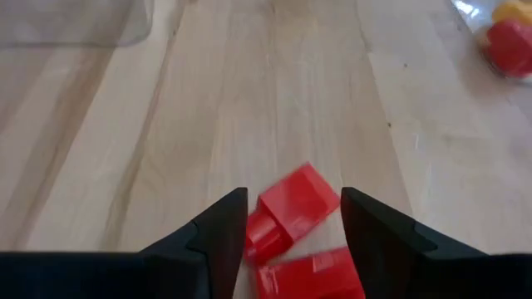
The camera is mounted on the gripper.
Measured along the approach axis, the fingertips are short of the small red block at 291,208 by 2.8 cm.
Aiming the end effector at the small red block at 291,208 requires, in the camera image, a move down.
